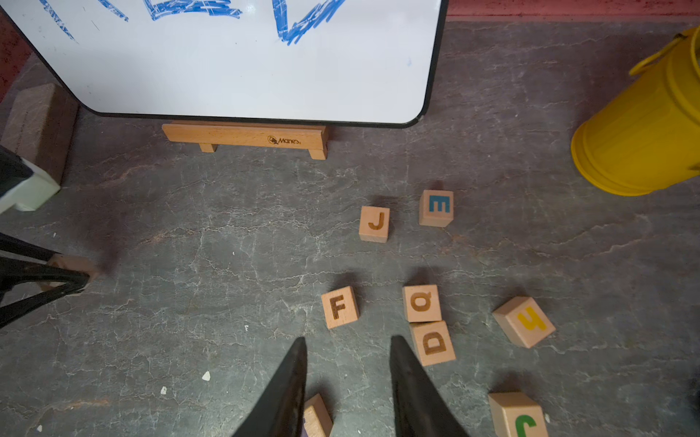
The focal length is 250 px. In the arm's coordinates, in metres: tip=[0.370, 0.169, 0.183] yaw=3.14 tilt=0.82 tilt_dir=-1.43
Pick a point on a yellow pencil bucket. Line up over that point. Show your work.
Yellow pencil bucket: pixel (635, 148)
Going straight down, the gripper lands at: (371, 325)
Gap right in the image ≈ 0.236 m
Gap up in the image ≈ 0.139 m
Image right, in the arm's axes = (cos(yaw), sin(yaw)) = (cos(3.14), sin(3.14)) = (-1.000, 0.002)
Image up, in the arm's axes = (-sin(yaw), cos(yaw)) = (-0.002, -1.000)
Move = gap right × image right + gap up × image up = 0.236 × (-1.000, 0.002) + 0.139 × (-0.002, -1.000) = (-0.236, -0.139) m
New position = tip + move = (0.370, 0.169) + (-0.236, -0.139) = (0.134, 0.030) m
Length of the move = √((-0.236)² + (-0.139)²) = 0.274 m
Already lined up (within 0.02 m)? 0.274 ≥ 0.02, so no
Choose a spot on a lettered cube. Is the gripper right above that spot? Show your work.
Lettered cube: pixel (526, 325)
Going straight down, the gripper lands at: (371, 325)
Gap right in the image ≈ 0.134 m
Gap up in the image ≈ 0.003 m
Image right, in the arm's axes = (cos(yaw), sin(yaw)) = (cos(3.14), sin(3.14)) = (-1.000, 0.002)
Image up, in the arm's axes = (-sin(yaw), cos(yaw)) = (-0.002, -1.000)
Move = gap right × image right + gap up × image up = 0.134 × (-1.000, 0.002) + 0.003 × (-0.002, -1.000) = (-0.134, -0.003) m
New position = tip + move = (0.370, 0.169) + (-0.134, -0.003) = (0.236, 0.166) m
Length of the move = √((-0.134)² + (-0.003)²) = 0.134 m
Lined up (within 0.02 m)? 0.134 ≥ 0.02, so no
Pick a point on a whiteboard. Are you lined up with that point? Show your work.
Whiteboard: pixel (331, 61)
Going straight down, the gripper lands at: (371, 325)
Gap right in the image ≈ -0.023 m
Gap up in the image ≈ 0.210 m
Image right, in the arm's axes = (cos(yaw), sin(yaw)) = (cos(3.14), sin(3.14)) = (-1.000, 0.002)
Image up, in the arm's axes = (-sin(yaw), cos(yaw)) = (-0.002, -1.000)
Move = gap right × image right + gap up × image up = -0.023 × (-1.000, 0.002) + 0.210 × (-0.002, -1.000) = (0.023, -0.210) m
New position = tip + move = (0.370, 0.169) + (0.023, -0.210) = (0.393, -0.041) m
Length of the move = √(0.023² + (-0.210)²) = 0.211 m
Lined up (within 0.02 m)? 0.211 ≥ 0.02, so no
